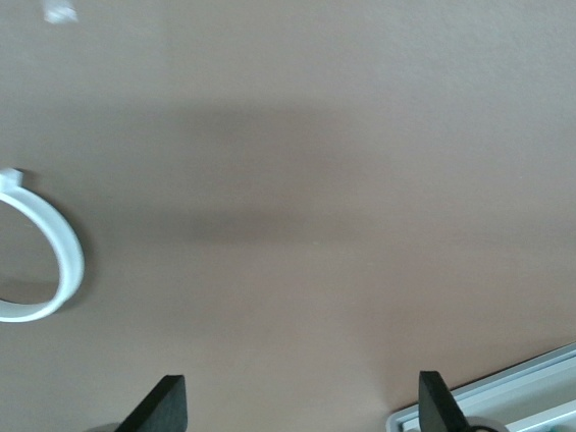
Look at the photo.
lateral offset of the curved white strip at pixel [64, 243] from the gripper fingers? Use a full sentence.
The arm's lateral step to align the jaws with the curved white strip at pixel [64, 243] is 0.268m left.

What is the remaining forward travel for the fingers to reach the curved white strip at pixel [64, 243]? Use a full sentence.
Ignoring sideways offset, the curved white strip at pixel [64, 243] is ahead of the fingertips along the tool axis by 0.250m.

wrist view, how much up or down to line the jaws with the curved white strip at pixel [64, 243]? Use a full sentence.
The up/down offset of the curved white strip at pixel [64, 243] from the tool axis, in the gripper's frame, is 0.030m up.

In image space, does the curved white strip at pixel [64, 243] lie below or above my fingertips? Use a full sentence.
In the photo, the curved white strip at pixel [64, 243] is above the fingertips.

